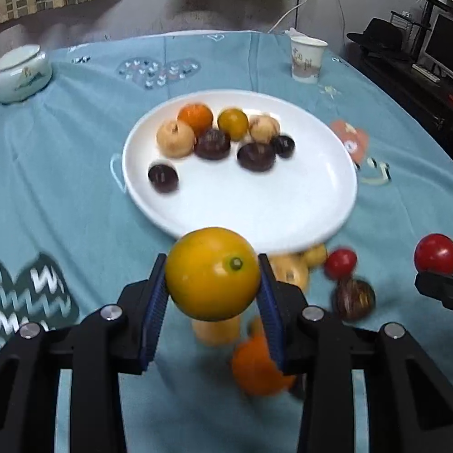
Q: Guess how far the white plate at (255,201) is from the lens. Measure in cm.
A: 28.4 cm.
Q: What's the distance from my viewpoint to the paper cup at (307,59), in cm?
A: 45.2 cm.
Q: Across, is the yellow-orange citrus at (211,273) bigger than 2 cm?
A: Yes.
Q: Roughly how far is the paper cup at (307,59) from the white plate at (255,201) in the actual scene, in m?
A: 0.329 m.
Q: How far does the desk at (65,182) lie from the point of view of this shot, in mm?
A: 293 mm.
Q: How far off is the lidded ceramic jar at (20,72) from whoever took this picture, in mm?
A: 393 mm.
